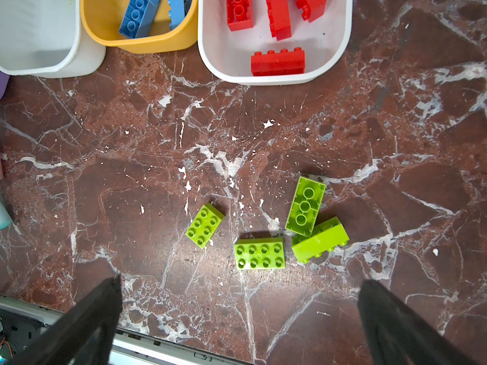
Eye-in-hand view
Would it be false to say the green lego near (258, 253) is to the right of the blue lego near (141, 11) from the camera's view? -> No
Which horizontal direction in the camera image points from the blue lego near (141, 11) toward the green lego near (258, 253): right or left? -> Right
